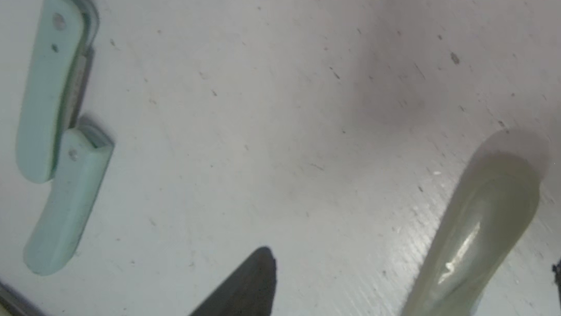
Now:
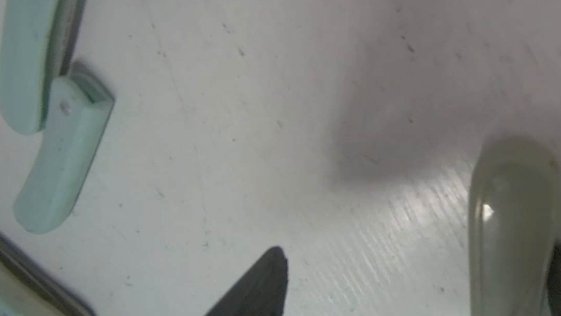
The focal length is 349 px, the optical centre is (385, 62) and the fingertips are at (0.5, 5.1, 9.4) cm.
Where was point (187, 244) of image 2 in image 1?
[176, 266]
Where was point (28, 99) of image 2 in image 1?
[41, 151]
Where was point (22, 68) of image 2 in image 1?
[38, 125]
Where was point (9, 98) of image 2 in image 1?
[25, 153]
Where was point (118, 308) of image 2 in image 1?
out of view
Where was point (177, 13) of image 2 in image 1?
[164, 68]
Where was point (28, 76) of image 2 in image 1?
[42, 132]
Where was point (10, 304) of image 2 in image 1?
out of view
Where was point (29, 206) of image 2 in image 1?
[38, 249]
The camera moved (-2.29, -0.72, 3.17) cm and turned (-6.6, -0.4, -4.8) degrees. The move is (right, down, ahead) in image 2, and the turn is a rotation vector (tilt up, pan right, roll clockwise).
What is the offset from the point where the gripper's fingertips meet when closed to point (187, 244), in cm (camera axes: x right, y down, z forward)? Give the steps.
Match in image 1: (176, 266)
Lens distortion: small
Corrected for the turn = (176, 266) rotated by (6.6, 0.4, 4.8) degrees = (177, 198)
Shift in y = 198 - 244 = -46 px
Pixels from centre = 198 - 62 = 136 px
Depth = (focal length · move down - pixels from centre · move ahead) / shift = (349 · (-0.72) - 136 · 3.17) / (-46) = (-251.28 - 431.12) / (-46) = -682.4 / (-46) = 14.8 cm
Right of the camera ≈ -8.5 cm
Down from the camera ≈ 7.2 cm
Offset = (right, down, depth) - fingertips = (-8.5, 7.2, 14.8) - (0.5, 5.1, 9.4) = (-9.0, 2.1, 5.4) cm
Between the fingers? no
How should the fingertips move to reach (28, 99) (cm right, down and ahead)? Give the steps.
Match in image 1: (41, 151)
Lens distortion: small
Corrected for the turn = (41, 151) rotated by (6.6, 0.4, 4.8) degrees = (47, 81)
Shift in x = 47 - 28 = 19 px
Pixels from centre = 47 - 385 = -338 px
Depth = (focal length · move right - pixels from centre · move ahead) / shift = (349 · (-2.29) - (-338) · 3.17) / 19 = (-799.21 - (-1071.46)) / 19 = 272.25 / 19 = 14.3 cm
Right of the camera ≈ -14.8 cm
Down from the camera ≈ 1.4 cm
Offset = (right, down, depth) - fingertips = (-14.8, 1.4, 14.3) - (0.5, 5.1, 9.4) = (-15.3, -3.7, 4.9) cm
Between the fingers? no
